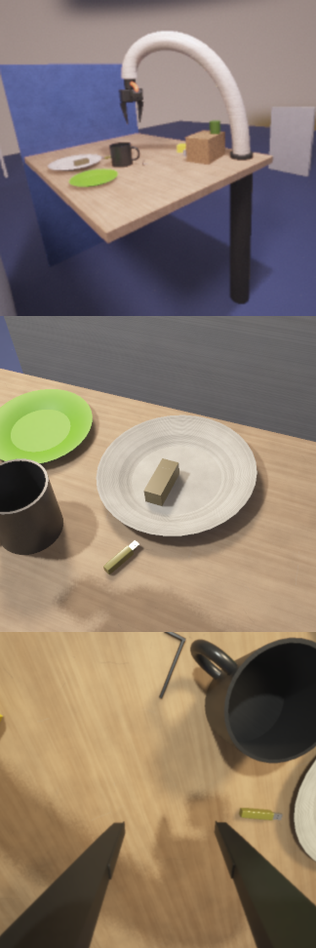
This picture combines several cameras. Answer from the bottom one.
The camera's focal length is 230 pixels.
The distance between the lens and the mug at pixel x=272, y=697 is 23.7 centimeters.
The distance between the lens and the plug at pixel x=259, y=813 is 28.2 centimeters.
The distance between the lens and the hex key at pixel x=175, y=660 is 22.8 centimeters.
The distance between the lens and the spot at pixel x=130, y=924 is 37.4 centimeters.
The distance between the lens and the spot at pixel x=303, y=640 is 14.8 centimeters.
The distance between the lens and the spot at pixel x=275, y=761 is 18.0 centimeters.
